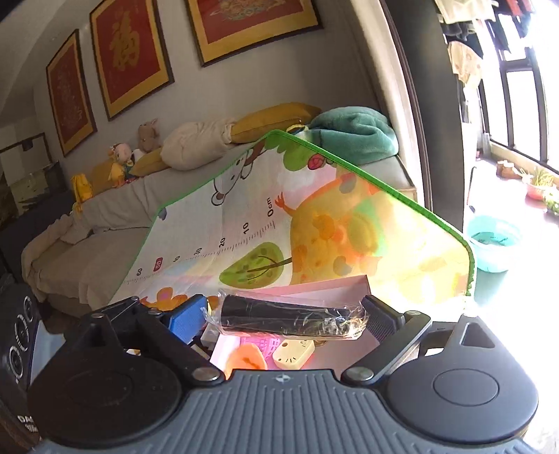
[INFO] which farther the surface at (216, 351) or the surface at (103, 77): surface at (103, 77)
[INFO] the surface at (93, 298) range from camera (centimetres): 100.5
[INFO] depth reading for the surface at (290, 361) (centimetres): 30.2
[INFO] camera-to-surface at (204, 152) distance (centimetres): 114.9
[INFO] camera range to the surface at (486, 197) (centimetres): 163.9
[INFO] camera-to-surface at (398, 234) distance (centimetres): 40.2
